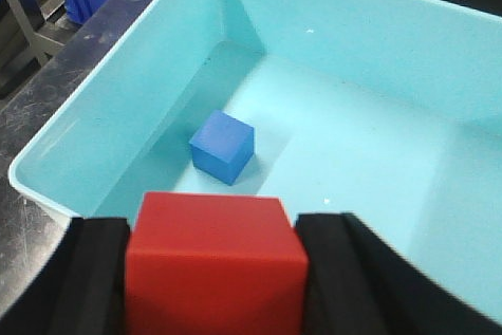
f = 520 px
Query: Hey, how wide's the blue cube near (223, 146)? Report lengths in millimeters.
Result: approx. 47 mm
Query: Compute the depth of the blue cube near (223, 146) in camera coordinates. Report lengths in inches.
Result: approx. 14 in
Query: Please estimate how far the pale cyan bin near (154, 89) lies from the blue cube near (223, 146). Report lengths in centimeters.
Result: approx. 7 cm
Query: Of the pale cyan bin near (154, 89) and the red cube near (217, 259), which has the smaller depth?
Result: the red cube
